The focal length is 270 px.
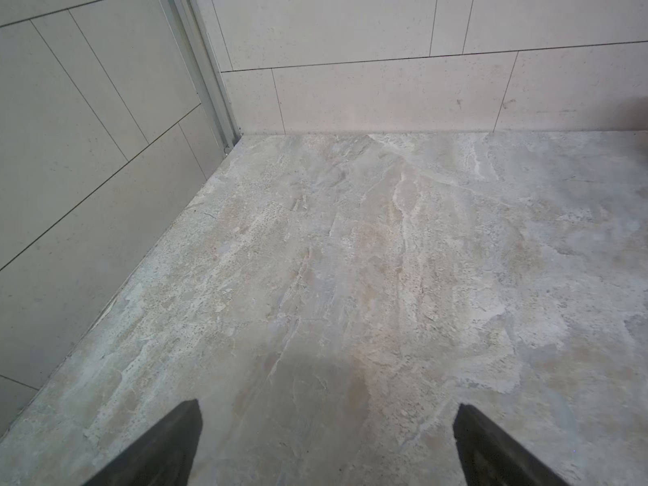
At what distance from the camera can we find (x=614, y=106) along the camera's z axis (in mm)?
285

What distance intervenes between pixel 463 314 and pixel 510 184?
0.155m

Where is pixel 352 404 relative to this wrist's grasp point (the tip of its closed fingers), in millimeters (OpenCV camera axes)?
(13, 37, 63)

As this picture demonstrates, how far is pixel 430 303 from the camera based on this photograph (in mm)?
189

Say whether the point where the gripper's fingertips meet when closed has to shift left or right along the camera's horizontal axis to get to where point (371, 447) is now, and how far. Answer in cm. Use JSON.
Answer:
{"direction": "right", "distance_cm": 2.1}

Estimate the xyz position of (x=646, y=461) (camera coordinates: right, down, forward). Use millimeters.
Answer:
(153, 97, 120)

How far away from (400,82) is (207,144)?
26.6cm

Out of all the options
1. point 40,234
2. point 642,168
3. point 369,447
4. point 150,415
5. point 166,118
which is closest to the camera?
point 369,447

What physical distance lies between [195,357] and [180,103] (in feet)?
0.976

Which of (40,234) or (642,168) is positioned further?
(642,168)

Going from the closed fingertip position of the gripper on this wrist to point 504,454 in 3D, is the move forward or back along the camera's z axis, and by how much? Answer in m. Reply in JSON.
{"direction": "back", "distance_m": 0.023}

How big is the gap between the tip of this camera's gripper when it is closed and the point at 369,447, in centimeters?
7.3

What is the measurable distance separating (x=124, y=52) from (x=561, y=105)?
0.474m

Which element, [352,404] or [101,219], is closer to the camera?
[352,404]

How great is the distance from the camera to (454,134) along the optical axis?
0.337 metres

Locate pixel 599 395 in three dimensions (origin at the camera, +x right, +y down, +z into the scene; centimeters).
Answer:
(15.0, 7.7, 14.0)

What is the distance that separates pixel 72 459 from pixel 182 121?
12.78 inches

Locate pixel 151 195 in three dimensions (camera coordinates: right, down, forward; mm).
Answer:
(-192, -50, 313)

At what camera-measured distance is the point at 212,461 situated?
15.0cm

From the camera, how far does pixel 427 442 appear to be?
0.139 metres

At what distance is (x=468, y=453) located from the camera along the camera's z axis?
8.0cm

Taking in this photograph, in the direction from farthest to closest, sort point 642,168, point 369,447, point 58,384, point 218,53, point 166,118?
point 218,53, point 166,118, point 642,168, point 58,384, point 369,447

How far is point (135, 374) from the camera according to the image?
0.193 meters

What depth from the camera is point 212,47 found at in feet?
1.220

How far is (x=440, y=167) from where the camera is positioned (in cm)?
29.5

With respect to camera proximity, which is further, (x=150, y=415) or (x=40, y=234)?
(x=40, y=234)

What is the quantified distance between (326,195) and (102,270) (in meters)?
0.224
